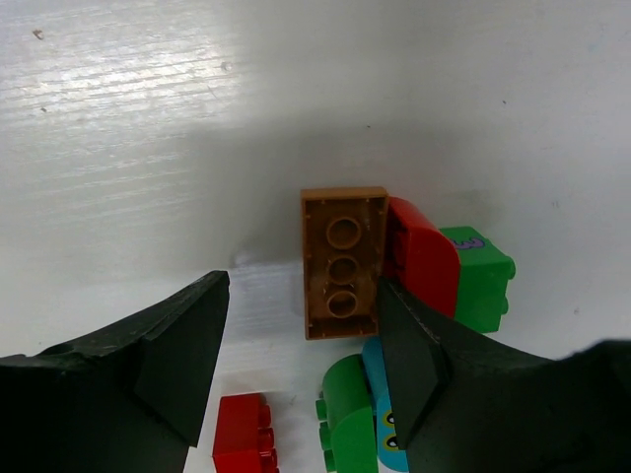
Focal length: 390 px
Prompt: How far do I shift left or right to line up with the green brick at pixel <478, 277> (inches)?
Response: Right 2.5 in

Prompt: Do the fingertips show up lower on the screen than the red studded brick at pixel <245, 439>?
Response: No

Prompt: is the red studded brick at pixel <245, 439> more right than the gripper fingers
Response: No

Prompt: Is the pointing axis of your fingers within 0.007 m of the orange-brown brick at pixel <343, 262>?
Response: No

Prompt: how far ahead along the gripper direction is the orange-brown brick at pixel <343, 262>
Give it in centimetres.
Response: 0.8 cm

